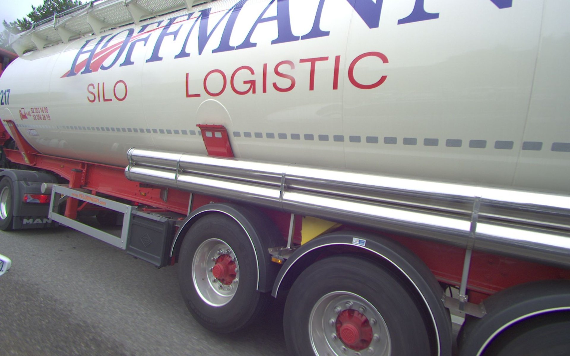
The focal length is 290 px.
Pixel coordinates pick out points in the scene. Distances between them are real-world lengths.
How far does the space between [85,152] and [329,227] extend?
4.38 m

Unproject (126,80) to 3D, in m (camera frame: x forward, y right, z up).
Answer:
(3.53, -1.93, 1.23)

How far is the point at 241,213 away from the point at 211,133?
34.7 inches

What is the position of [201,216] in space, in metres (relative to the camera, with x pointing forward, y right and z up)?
(3.55, -1.03, -0.35)

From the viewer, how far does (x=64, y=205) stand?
471cm

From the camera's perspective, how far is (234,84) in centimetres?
270

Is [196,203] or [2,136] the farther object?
[2,136]

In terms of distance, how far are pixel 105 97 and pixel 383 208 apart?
387 centimetres

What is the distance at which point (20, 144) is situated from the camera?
738cm

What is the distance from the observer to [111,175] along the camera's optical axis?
444cm

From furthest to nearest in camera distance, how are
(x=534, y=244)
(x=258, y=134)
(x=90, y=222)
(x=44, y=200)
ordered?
(x=90, y=222) → (x=44, y=200) → (x=258, y=134) → (x=534, y=244)

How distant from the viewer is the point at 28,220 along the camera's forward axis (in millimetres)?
5163

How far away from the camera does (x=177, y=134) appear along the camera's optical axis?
10.7ft

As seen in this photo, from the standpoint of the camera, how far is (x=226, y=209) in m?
3.33

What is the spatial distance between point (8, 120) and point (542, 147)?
32.0 feet

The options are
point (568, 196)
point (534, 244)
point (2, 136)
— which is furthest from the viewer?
point (2, 136)

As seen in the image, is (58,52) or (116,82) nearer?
(116,82)

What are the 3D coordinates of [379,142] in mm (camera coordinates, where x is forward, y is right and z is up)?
(2205, 704, 315)

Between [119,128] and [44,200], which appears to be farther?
[44,200]

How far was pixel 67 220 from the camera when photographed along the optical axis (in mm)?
4983

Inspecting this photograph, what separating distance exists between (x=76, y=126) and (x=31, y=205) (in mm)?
1673

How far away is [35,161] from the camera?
19.9ft

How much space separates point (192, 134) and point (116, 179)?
2195 millimetres
